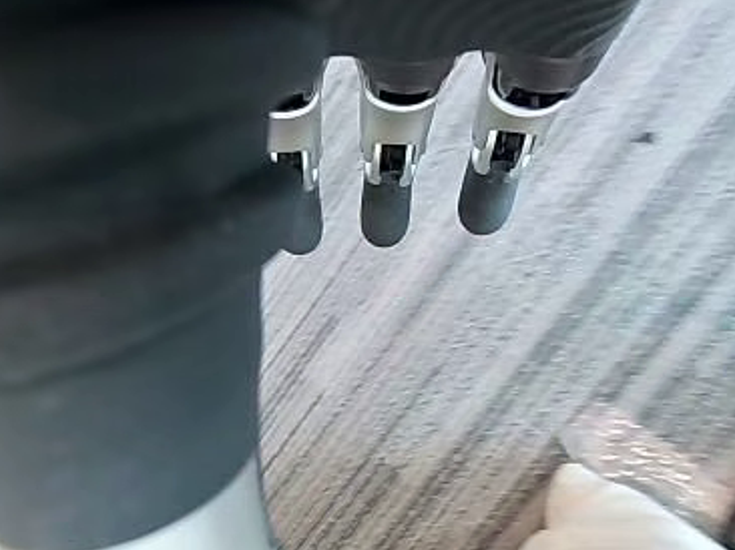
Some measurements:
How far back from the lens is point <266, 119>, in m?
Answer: The camera is 0.066 meters from point <266, 119>.
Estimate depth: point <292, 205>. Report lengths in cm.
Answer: About 7.3 centimeters from the camera.
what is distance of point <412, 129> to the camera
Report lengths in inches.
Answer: The depth is 6.0 inches.
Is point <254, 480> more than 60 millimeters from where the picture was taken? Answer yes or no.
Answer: Yes
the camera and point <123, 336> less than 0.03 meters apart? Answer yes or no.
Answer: No
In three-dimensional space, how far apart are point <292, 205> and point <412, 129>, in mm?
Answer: Approximately 88 millimeters.
